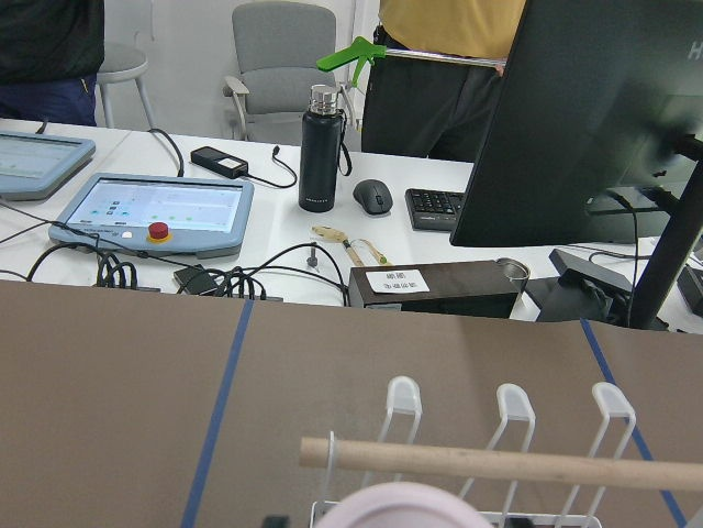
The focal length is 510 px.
For this image, determine the depth of the spot at (670, 348). Use a full sentence. Answer: Judging by eye, the spot at (670, 348) is 59.5 centimeters from the camera.
Can you estimate how far the spot at (8, 499) is from the spot at (105, 198)? Use a full sentence. Answer: Measured in 3D, the distance from the spot at (105, 198) to the spot at (8, 499) is 60.4 centimeters.
Would you say the spot at (577, 179) sits under 49 centimeters away from the camera? Reply YES or NO. Answer: NO
